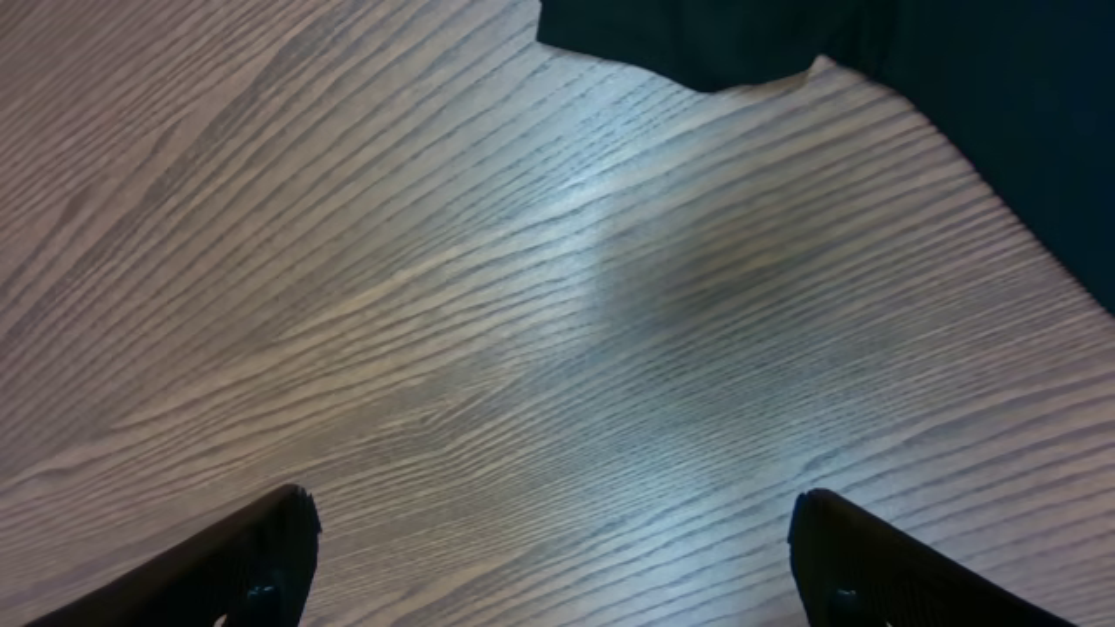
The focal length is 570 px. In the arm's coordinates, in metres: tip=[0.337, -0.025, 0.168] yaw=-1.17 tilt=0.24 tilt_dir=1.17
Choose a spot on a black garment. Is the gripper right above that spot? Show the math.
Black garment: at (1000, 63)
Where the gripper would land: (618, 291)
Offset right in the image ≈ 0.139 m
Offset up in the image ≈ 0.095 m
Image right, in the arm's axes = (cos(yaw), sin(yaw)) = (cos(-1.17), sin(-1.17)) = (0.390, -0.921)
Image up, in the arm's axes = (-sin(yaw), cos(yaw)) = (0.921, 0.390)
Move = offset right * image right + offset up * image up = 0.139 * (0.390, -0.921) + 0.095 * (0.921, 0.390) = (0.142, -0.091) m
Goal = tip + move = (0.337, -0.025) + (0.142, -0.091) = (0.479, -0.116) m
Distance to move = sqrt(0.142^2 + (-0.091)^2) = 0.169 m
Lined up (within 0.02 m)? 0.169 >= 0.02, so no
